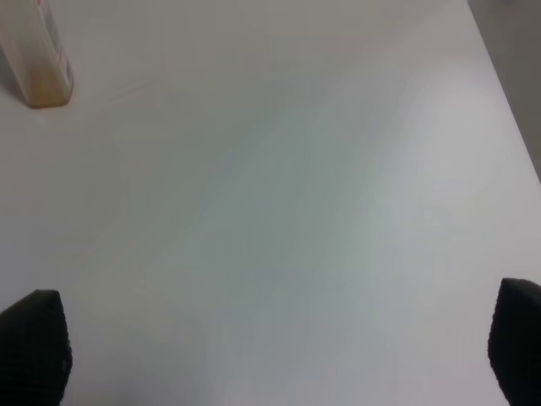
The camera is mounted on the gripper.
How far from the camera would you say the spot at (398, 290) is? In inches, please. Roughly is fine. about 14 inches
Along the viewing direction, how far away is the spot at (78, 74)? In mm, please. about 456 millimetres
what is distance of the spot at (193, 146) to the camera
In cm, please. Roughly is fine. about 42 centimetres
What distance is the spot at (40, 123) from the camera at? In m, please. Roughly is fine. about 0.41 metres
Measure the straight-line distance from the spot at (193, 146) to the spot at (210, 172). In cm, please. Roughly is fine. about 3 centimetres
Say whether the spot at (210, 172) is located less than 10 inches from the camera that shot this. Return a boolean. false
